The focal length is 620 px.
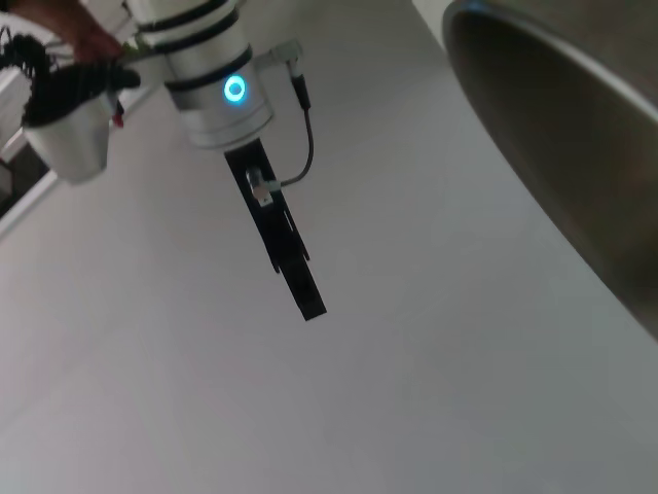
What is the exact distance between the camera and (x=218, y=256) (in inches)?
29.73

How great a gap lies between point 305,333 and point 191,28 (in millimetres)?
375

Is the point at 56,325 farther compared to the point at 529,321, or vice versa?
the point at 56,325

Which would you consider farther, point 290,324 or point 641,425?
point 290,324

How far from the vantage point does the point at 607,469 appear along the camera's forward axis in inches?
20.02

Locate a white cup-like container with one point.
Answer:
[67, 144]

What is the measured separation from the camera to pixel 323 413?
0.628m

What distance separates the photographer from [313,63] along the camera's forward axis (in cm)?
78.4

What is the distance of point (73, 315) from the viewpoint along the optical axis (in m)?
0.820

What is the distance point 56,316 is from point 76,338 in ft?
0.177

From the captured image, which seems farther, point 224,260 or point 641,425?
point 224,260

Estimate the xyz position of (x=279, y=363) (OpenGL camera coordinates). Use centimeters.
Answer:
(-4.6, -12.2, -66.9)

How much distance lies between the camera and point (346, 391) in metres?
0.624

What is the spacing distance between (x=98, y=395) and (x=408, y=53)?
1.799 feet

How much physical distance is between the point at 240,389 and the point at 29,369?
321 millimetres

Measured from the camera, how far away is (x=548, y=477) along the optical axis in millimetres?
525

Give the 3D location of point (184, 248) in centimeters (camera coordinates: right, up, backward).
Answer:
(-17.1, 0.1, -78.1)

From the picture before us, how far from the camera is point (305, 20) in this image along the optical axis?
81.2 cm
